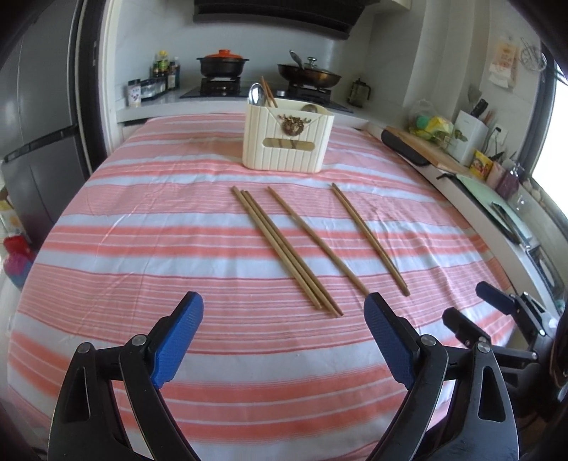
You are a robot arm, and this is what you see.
| the spoon at (255,95) range from camera | 38.3 centimetres |
| depth of the surface at (422,165) | 53.1 centimetres |
| the cream utensil holder at (288,142) depth value | 37.0 centimetres |
| the cream utensil holder at (288,142) → the surface at (203,415) length | 40.3 centimetres |
| distance the spoon at (255,95) to the surface at (240,114) | 34.7 centimetres |
| closer one (the striped tablecloth at (142,248), the surface at (240,114)) | the striped tablecloth at (142,248) |
| the surface at (145,284) camera distance | 19.4 centimetres |
| camera-to-surface at (357,101) distance | 111.4 centimetres |
